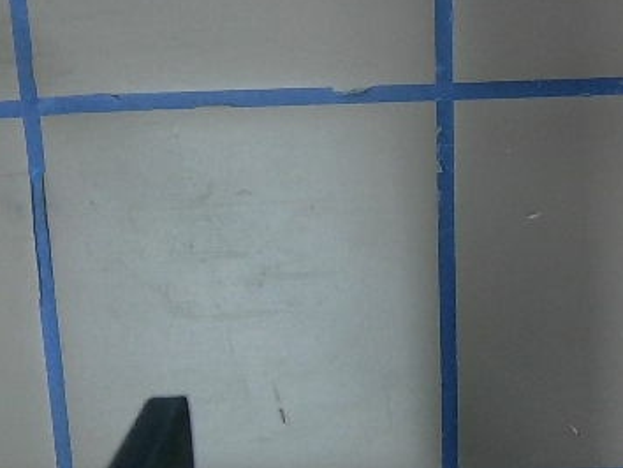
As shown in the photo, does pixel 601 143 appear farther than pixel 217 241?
No

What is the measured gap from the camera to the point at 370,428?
50.6 centimetres

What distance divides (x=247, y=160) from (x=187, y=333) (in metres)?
0.111

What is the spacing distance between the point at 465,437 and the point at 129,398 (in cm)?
20.7

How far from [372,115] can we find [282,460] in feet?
0.718

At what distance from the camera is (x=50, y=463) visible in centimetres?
53.0

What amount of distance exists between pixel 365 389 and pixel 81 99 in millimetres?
239

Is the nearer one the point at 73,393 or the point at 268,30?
the point at 268,30

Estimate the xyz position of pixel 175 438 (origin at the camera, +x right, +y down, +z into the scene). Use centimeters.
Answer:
(-2.2, 3.3, 13.4)

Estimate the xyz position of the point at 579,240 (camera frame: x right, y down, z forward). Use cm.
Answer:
(15.7, 0.4, 47.1)

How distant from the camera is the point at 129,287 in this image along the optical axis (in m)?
0.503

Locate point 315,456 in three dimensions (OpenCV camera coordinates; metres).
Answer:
(0.003, 0.137, 0.513)

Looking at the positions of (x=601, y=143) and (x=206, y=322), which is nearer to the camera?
(x=601, y=143)

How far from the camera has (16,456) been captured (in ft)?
1.742

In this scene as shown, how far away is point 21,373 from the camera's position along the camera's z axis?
52.0cm

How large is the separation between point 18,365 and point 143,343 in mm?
78

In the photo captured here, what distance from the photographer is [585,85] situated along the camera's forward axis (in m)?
0.454

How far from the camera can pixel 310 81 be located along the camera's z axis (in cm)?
46.9

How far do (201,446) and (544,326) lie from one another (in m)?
0.222

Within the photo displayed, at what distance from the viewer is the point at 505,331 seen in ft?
1.595

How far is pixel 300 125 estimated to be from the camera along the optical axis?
0.475 meters
